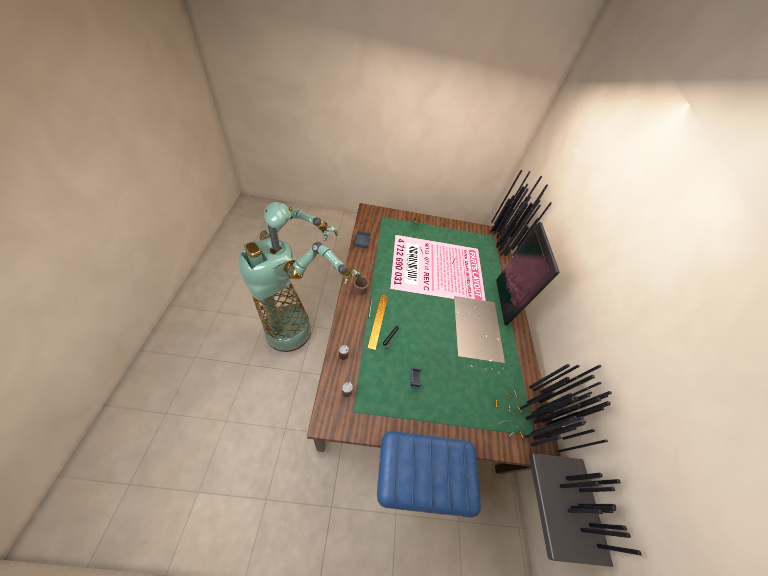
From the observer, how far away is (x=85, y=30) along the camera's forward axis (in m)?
1.641

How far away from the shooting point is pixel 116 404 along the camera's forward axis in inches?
85.71

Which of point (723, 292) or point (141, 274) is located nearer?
point (723, 292)

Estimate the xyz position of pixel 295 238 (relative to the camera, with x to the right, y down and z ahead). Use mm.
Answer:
(-1048, -586, 3427)

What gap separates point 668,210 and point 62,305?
339.5 centimetres

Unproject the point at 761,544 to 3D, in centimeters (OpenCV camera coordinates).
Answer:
(123.2, 83.7, 94.4)

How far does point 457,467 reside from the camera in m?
1.488

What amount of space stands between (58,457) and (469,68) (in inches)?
164.45

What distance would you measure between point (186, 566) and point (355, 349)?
1618mm

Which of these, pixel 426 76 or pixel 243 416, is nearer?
pixel 243 416

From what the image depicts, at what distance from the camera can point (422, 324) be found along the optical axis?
2123 mm

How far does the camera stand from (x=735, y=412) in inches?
41.66

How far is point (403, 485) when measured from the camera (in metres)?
1.409

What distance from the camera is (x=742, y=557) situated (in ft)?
3.223

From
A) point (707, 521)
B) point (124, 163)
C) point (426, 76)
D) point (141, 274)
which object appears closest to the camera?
point (707, 521)

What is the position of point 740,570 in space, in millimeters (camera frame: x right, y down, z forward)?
(1210, 959, 982)

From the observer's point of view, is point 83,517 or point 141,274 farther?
point 141,274

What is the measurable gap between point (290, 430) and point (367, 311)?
3.653 ft

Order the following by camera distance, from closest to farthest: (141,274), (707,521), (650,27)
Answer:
(707,521) → (650,27) → (141,274)

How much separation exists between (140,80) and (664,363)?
11.734 ft

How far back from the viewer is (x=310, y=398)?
239.8cm

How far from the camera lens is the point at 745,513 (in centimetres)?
99.2

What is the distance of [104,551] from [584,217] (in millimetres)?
3683
